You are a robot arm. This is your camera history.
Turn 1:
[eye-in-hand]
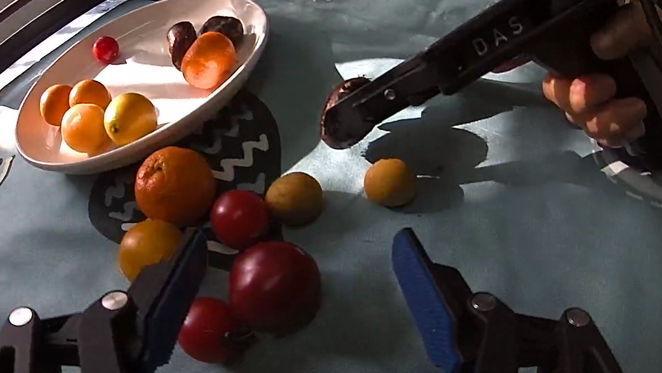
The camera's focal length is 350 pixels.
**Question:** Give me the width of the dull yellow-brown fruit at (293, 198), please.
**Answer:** 29 mm

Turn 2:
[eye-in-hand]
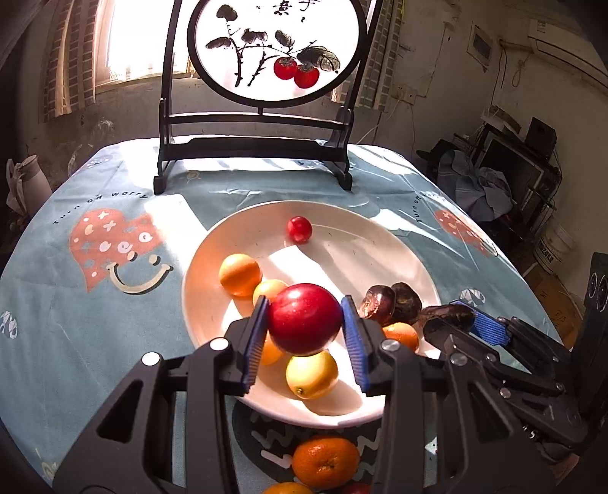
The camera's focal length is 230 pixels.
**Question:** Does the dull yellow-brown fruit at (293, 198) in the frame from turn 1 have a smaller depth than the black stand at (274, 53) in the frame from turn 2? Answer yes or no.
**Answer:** yes

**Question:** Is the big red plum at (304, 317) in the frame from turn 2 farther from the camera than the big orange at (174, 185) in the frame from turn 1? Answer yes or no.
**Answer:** no

